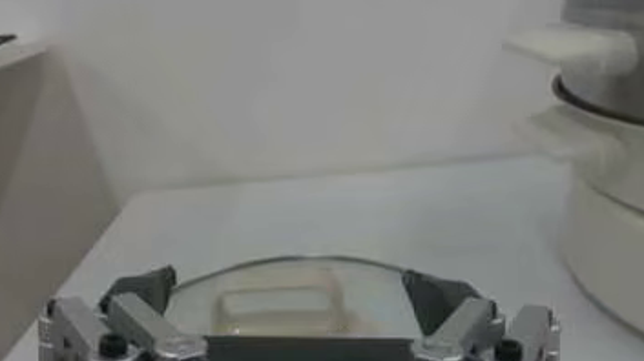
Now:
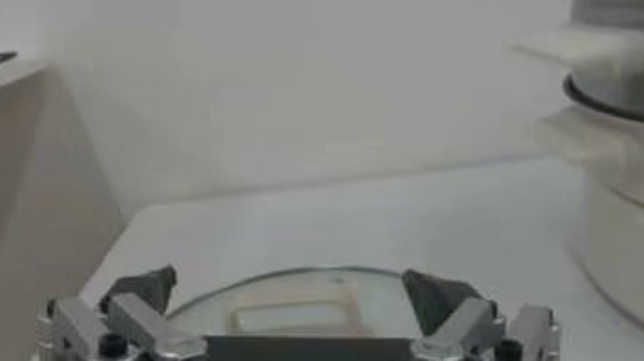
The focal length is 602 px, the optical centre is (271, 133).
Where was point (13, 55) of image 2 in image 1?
[12, 38]
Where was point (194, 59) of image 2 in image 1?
[192, 47]
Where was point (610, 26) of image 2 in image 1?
[598, 27]
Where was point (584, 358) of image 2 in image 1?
[562, 351]
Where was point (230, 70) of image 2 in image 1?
[227, 59]
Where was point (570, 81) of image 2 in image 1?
[559, 80]
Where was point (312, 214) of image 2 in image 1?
[304, 204]
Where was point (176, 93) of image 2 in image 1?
[172, 81]
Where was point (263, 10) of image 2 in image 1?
[262, 1]
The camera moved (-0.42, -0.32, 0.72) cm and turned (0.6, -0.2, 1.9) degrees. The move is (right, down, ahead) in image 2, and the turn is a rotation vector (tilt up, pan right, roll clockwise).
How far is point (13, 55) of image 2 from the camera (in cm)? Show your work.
In image 1: (12, 38)
Lens distortion: small
With the camera's turn undone = (12, 38) rotated by (-0.6, 0.2, -1.9) degrees = (12, 53)
Disparity in y = 53 − 55 = -2 px, too small to triangulate
Depth by eye ≈ 67.6 cm
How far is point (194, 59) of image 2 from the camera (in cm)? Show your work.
In image 1: (192, 47)
Lens distortion: small
With the camera's turn undone = (192, 47) rotated by (-0.6, 0.2, -1.9) degrees = (192, 56)
Disparity in y = 56 − 59 = -3 px, too small to triangulate
Depth by eye ≈ 70.8 cm
